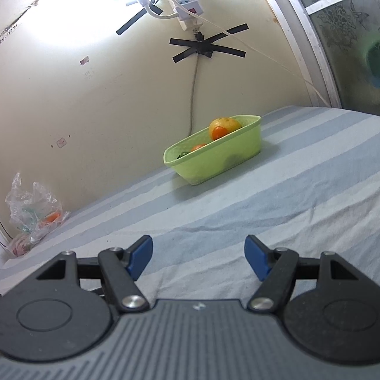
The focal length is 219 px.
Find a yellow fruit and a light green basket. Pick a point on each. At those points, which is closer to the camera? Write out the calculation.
Yellow fruit: at (228, 124), depth ≈ 39.8 cm
Light green basket: at (217, 163), depth ≈ 32.6 cm
Comparison: 32.6 < 39.8
Closer: light green basket
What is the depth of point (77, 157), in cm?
58.5
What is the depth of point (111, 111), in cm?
54.4
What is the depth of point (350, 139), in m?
0.236
